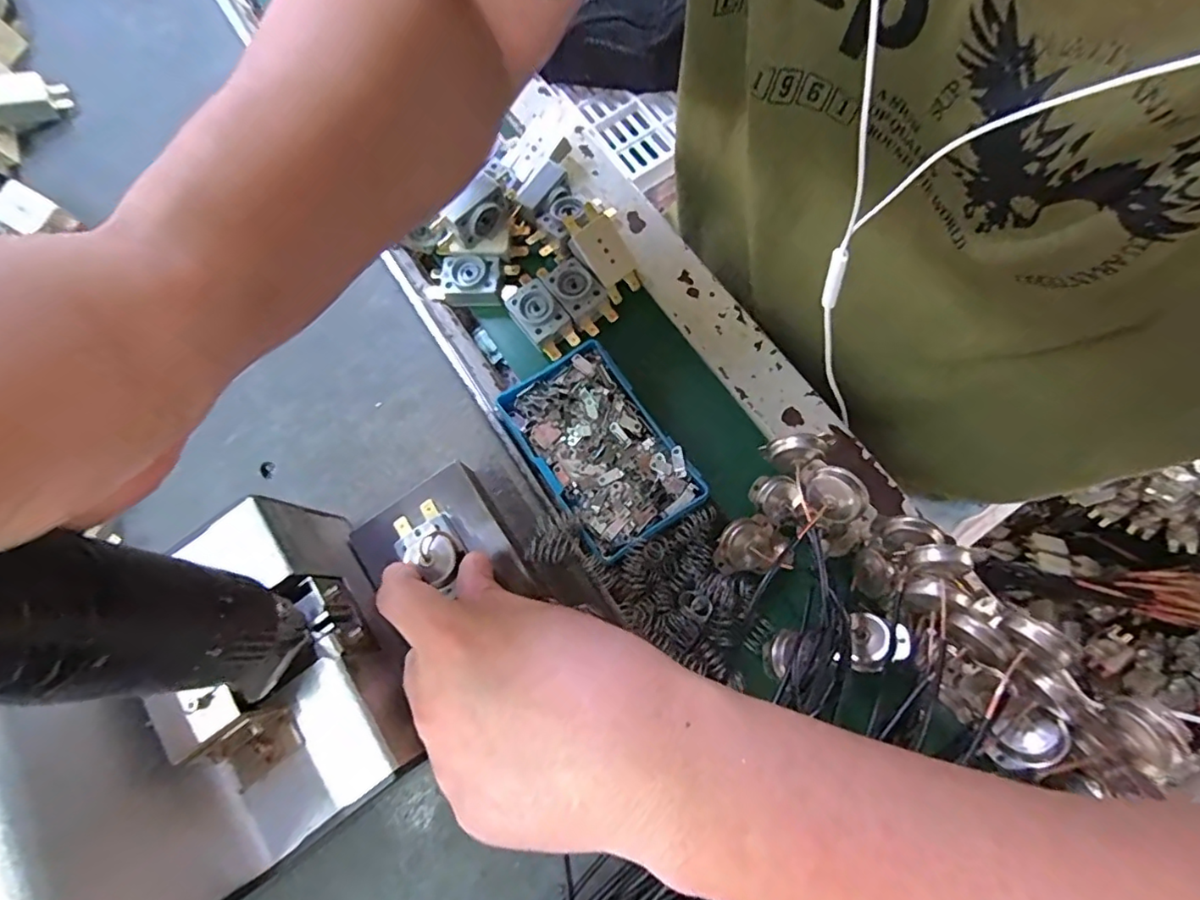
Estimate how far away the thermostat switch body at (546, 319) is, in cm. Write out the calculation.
Edges: (503, 294), (556, 360)
Real size: about 5.3 cm
Size in the image = sqrt((556 - 503)^2 + (360 - 294)^2) = 85 px
Focal length: about 570 px
Depth = focal length * real size / size in the image = 570 * 5.3 / 85 = 35.5 cm
